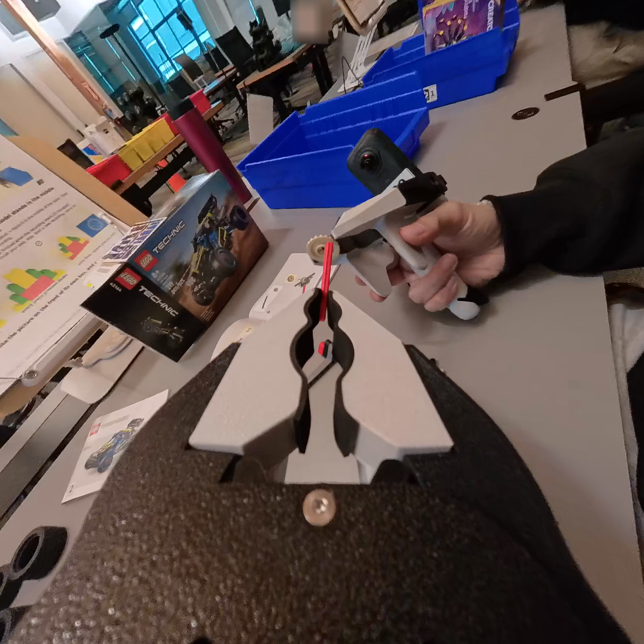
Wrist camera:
How far back from the lens is the spot at pixel <271, 40>? Measure in m.
Answer:
2.583
Which is nearer to us in this shot, the spot at pixel <400, 499> or the spot at pixel <574, 245>?
Answer:
spot at pixel <400, 499>
Distance of the spot at pixel <622, 492> from the lens? Measure in m.
Answer:
0.158
